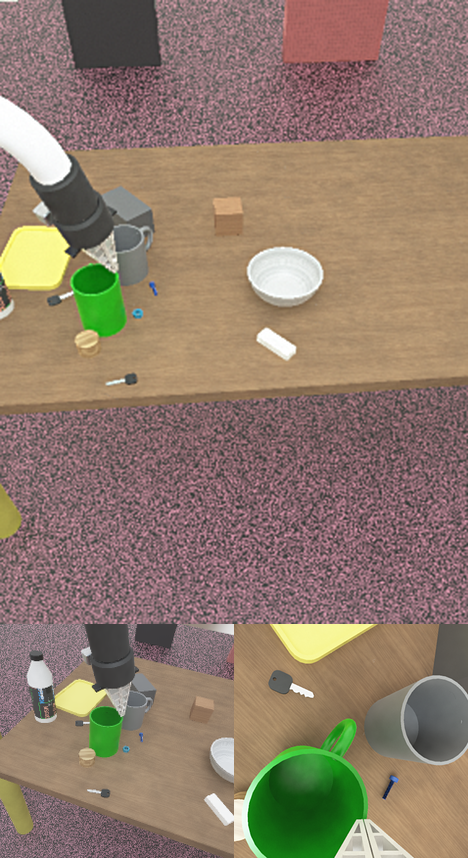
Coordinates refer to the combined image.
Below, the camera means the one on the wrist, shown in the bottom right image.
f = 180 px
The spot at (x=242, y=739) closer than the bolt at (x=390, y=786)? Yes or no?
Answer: Yes.
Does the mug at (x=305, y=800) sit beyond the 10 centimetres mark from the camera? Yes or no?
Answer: Yes.
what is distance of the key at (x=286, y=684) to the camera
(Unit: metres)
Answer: 0.205 metres.
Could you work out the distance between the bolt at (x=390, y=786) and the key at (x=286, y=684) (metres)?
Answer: 0.177 metres.
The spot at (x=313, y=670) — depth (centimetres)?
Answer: 21.8 centimetres.
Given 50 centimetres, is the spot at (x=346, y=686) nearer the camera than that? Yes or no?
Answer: Yes.
